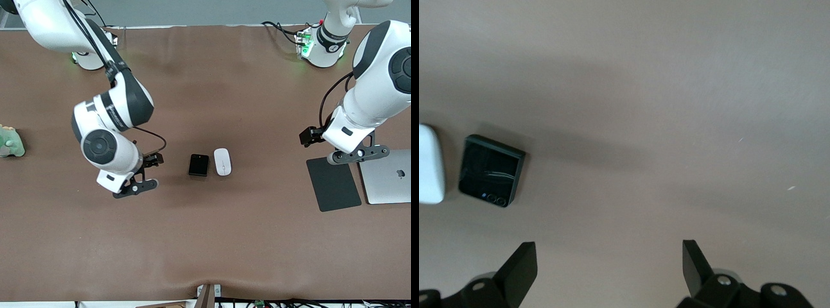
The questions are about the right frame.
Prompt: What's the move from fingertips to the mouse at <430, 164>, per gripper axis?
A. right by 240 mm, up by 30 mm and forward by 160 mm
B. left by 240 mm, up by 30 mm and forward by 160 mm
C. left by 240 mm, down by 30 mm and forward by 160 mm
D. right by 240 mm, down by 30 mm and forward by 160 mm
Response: B.

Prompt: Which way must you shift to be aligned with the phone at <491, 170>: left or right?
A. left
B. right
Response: A.

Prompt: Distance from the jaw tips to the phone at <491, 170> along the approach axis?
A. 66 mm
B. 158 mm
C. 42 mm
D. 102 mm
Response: B.

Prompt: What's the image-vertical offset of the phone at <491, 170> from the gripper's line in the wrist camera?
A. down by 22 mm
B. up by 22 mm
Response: B.

